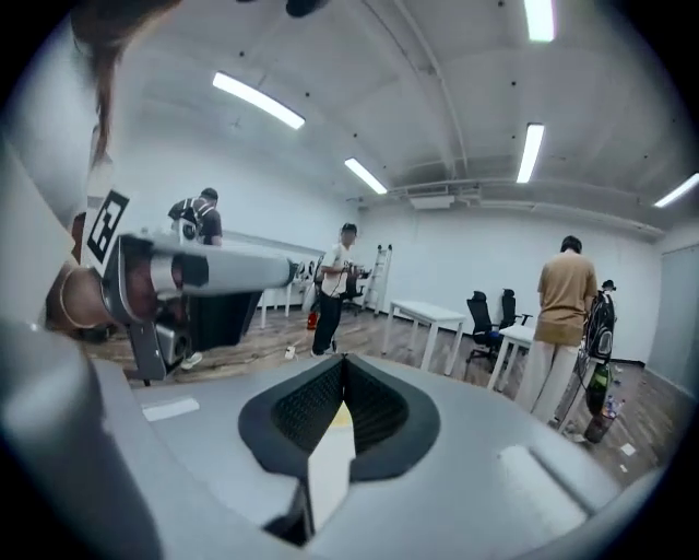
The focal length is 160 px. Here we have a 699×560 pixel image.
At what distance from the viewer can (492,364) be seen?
1.535 m

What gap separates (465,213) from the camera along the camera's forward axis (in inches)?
108.01

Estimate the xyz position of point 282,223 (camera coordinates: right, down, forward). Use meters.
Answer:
(-1.273, -1.000, 2.924)

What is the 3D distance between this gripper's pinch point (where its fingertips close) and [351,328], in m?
2.706

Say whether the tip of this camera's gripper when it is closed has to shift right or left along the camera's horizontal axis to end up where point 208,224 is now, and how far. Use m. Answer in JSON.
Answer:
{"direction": "left", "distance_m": 1.156}

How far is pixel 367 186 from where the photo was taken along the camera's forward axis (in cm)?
345.3

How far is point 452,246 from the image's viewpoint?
9.569 feet

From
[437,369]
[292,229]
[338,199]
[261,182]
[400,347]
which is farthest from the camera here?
[338,199]

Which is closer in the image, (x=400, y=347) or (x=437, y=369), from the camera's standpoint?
(x=437, y=369)

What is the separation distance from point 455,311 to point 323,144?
380.4 centimetres

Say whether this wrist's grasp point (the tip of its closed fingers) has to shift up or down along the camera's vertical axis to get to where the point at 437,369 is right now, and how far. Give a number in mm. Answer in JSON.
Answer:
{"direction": "down", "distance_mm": 1004}

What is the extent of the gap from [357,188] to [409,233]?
157.1 centimetres

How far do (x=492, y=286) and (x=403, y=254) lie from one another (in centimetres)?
188.1

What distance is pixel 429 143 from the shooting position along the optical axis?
6.596ft

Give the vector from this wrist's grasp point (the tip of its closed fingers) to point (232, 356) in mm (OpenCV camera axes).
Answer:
(-1239, 792, 1328)

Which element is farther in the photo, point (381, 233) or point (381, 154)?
point (381, 233)

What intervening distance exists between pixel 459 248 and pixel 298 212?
10.623 feet

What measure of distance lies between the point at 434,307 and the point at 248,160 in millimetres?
3550

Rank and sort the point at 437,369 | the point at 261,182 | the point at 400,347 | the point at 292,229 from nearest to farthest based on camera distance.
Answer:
the point at 437,369, the point at 400,347, the point at 261,182, the point at 292,229

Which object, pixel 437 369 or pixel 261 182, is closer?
pixel 437 369

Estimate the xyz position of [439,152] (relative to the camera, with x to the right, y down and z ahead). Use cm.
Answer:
(148.4, -204.0, 214.0)

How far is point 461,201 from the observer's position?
109.91 inches

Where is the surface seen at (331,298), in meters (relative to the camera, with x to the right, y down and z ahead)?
(-0.174, 0.209, 1.573)

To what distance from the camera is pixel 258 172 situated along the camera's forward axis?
7.720 feet

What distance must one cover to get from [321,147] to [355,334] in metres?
3.114

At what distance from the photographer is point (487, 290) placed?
8.073 feet

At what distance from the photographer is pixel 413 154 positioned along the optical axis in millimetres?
2330
